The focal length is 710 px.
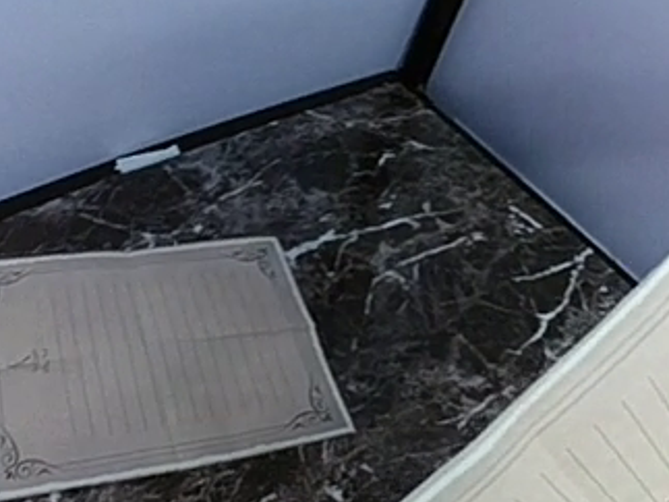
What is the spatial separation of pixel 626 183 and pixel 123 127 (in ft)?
1.693

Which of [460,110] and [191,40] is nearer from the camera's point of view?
[191,40]

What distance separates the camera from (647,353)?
0.692 ft

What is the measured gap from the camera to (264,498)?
0.444m

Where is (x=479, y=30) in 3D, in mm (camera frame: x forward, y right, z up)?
(791, 166, 258)

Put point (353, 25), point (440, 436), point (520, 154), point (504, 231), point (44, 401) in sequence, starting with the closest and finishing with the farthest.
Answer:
point (44, 401)
point (440, 436)
point (504, 231)
point (353, 25)
point (520, 154)

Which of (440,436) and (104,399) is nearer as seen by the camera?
(104,399)

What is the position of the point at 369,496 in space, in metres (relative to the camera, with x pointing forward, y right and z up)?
(0.463, 0.021, -0.166)

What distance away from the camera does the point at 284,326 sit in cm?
54.0

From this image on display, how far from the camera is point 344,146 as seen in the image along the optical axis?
0.704 meters

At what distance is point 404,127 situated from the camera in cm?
75.1

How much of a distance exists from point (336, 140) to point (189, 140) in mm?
148

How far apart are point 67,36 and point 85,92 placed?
61 mm

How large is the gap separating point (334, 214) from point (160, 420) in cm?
25.6

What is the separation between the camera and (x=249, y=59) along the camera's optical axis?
667 millimetres

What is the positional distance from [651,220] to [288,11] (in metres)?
0.437

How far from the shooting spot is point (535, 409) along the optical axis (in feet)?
0.681

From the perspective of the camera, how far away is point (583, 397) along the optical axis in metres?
0.211

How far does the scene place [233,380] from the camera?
49.6cm

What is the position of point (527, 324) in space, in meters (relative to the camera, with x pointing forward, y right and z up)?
(0.604, 0.167, -0.065)

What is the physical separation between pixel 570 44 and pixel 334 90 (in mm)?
265

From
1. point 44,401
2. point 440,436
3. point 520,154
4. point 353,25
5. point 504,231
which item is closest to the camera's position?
point 44,401

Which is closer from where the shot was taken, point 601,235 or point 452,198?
point 452,198
